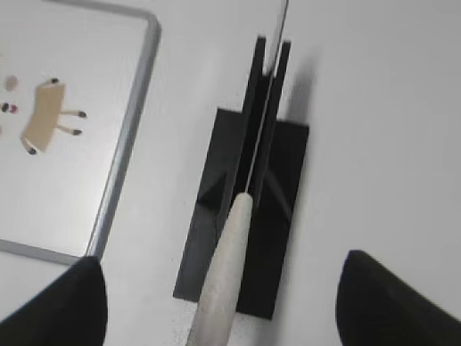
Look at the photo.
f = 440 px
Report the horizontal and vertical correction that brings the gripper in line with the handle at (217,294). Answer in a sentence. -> Move 0.002 metres to the left and 0.050 metres down.
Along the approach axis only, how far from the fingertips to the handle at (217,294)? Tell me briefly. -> Around 0.064 metres to go.
